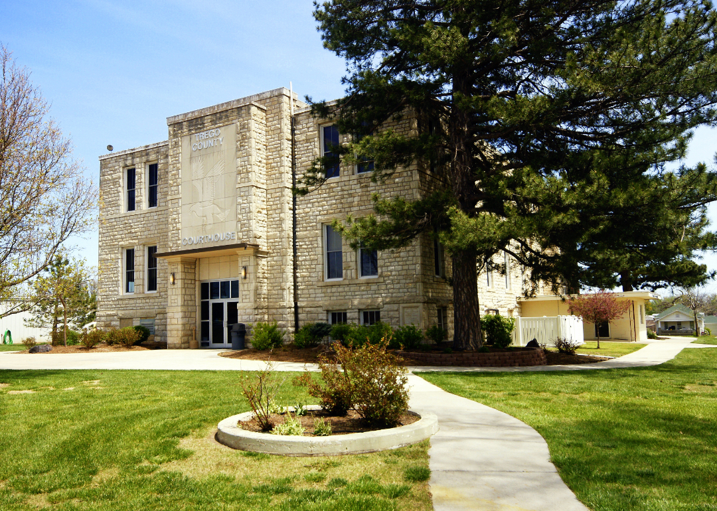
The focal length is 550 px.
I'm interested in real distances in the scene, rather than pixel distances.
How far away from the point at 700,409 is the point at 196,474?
278 inches

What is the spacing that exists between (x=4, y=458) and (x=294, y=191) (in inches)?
457

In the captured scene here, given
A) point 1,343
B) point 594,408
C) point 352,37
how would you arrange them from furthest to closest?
1. point 1,343
2. point 352,37
3. point 594,408

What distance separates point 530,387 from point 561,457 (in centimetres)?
493

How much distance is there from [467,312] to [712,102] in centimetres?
767

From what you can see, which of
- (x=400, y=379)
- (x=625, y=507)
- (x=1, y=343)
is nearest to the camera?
(x=625, y=507)

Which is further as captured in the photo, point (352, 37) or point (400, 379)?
point (352, 37)

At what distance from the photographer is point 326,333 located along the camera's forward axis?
18.2 metres

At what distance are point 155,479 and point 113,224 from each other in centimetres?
2224

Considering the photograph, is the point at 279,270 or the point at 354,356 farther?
the point at 279,270

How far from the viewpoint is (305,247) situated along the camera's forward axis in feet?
65.7

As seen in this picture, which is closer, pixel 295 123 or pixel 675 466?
pixel 675 466

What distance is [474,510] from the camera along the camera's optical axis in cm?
413

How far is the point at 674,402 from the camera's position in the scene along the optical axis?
8656mm

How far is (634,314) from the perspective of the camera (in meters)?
30.0

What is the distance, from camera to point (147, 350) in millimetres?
21328

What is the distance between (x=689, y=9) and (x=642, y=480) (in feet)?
36.5

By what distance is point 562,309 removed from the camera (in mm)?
30672

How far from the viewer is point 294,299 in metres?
20.1

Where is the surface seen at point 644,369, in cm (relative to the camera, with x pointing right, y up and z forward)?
(699, -278, 1349)

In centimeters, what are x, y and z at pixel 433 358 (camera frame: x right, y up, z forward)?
(195, -270, 1446)

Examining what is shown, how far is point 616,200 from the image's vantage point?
11781 millimetres

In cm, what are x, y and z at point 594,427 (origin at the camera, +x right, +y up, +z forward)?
(293, -214, 686)
